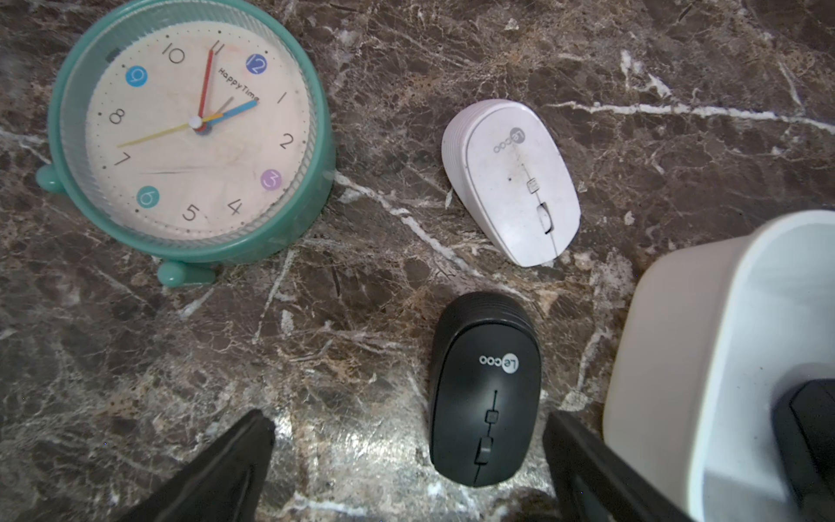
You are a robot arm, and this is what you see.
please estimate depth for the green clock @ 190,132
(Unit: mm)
The distance between the lens and the green clock @ 190,132 is 145mm.
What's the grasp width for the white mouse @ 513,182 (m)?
The real width of the white mouse @ 513,182 is roughly 0.059m.
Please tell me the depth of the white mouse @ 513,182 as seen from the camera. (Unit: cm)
The white mouse @ 513,182 is at a depth of 15.8cm.
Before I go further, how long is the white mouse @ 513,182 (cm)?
Lengthwise, the white mouse @ 513,182 comes in at around 9.7cm.
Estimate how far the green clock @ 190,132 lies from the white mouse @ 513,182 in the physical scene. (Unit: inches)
distance from the white mouse @ 513,182 to the green clock @ 190,132 is roughly 6.6in
